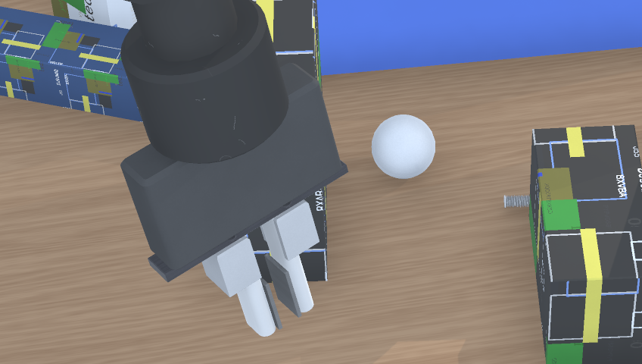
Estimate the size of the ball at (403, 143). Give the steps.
True size ≈ 3.9 cm
Edge pixels: (403, 114), (403, 178)
Apparent size = 178 - 114 = 64 px
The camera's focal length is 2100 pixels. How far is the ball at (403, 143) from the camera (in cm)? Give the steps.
Depth = focal length · true size / apparent size = 2100 · 3.9 / 64 = 128.0 cm
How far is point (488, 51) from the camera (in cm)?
138.1
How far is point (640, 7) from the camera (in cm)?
136.4
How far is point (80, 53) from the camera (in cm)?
135.2
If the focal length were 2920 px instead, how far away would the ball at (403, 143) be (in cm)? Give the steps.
Depth = focal length · true size / apparent size = 2920 · 3.9 / 64 = 177.9 cm
